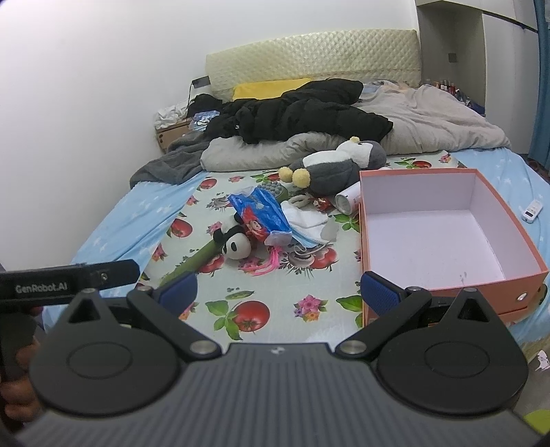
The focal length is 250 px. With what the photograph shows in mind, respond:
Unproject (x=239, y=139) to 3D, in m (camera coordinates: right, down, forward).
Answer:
(-0.171, -0.311, 1.058)

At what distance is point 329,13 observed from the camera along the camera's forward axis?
5.278ft

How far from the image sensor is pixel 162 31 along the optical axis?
1.648m

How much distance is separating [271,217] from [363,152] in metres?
0.340

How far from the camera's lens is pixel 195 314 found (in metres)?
0.453

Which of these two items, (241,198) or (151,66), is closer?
(241,198)

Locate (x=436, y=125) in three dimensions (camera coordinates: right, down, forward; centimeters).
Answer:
(64.0, -35.2, 85.3)

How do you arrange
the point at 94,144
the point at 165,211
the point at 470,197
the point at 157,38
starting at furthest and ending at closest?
the point at 157,38 → the point at 94,144 → the point at 165,211 → the point at 470,197

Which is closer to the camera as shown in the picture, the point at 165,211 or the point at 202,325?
the point at 202,325

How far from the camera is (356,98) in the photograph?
1.071 metres

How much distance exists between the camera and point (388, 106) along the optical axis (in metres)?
1.036

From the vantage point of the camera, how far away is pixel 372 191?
0.572m

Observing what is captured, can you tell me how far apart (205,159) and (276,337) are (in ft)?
2.624

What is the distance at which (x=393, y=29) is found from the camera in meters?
1.557

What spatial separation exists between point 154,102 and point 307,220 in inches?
72.53

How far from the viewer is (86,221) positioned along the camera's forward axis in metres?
1.229

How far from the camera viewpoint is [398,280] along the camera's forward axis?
428 mm

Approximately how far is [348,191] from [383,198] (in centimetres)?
8.9

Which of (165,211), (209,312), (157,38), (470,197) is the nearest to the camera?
(209,312)

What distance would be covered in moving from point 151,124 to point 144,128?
9.1 cm

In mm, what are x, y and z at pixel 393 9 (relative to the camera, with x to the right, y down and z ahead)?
(960, -1712, 1479)

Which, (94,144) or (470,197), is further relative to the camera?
(94,144)

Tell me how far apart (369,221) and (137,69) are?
1970 mm
